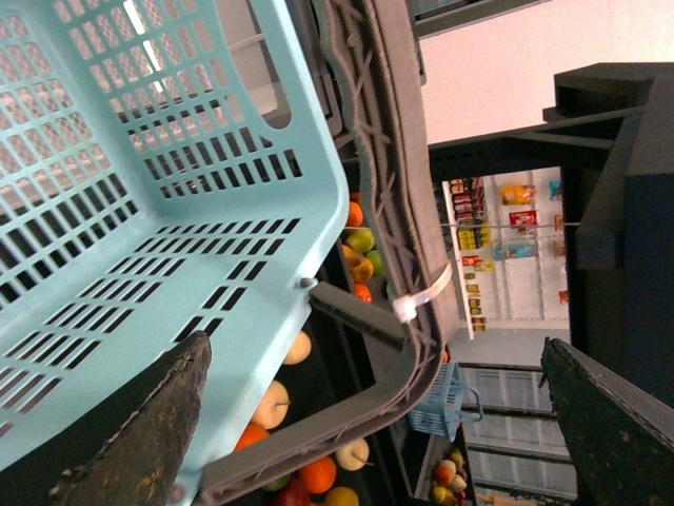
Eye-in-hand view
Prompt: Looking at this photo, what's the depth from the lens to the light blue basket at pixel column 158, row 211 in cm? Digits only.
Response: 40.0

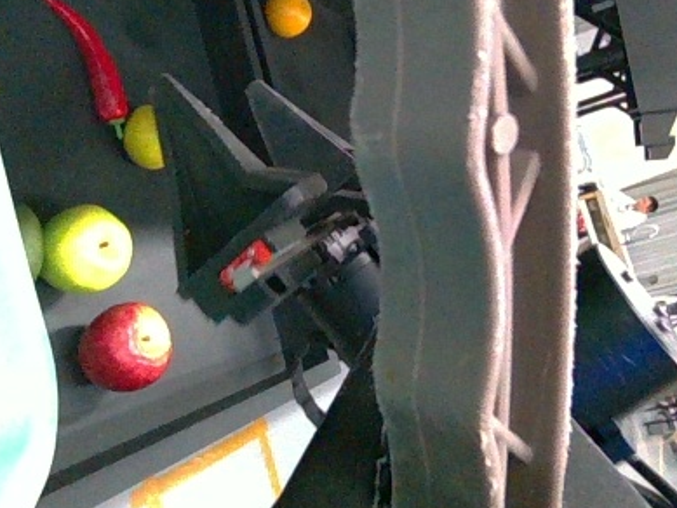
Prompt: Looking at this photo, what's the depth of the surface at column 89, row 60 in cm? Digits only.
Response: 73.3

